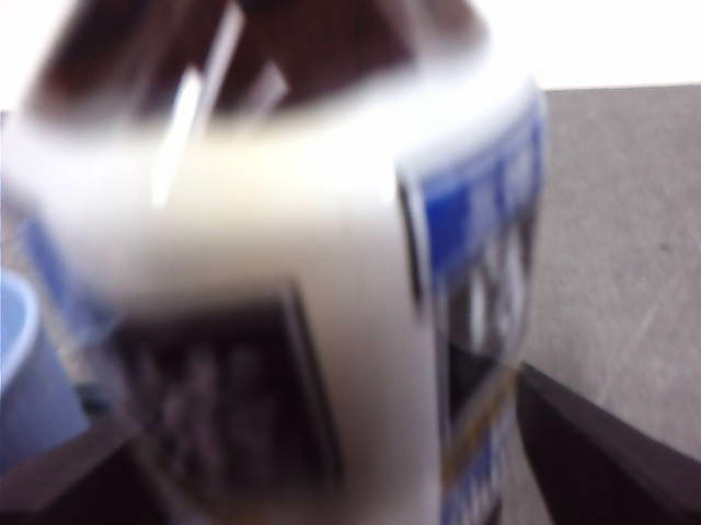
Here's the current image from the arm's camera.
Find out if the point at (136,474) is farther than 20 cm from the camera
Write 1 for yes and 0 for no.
0
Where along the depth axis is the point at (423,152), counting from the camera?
Depth: 15.0 cm.
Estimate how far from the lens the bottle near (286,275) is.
The bottle near (286,275) sits about 4.3 cm away.
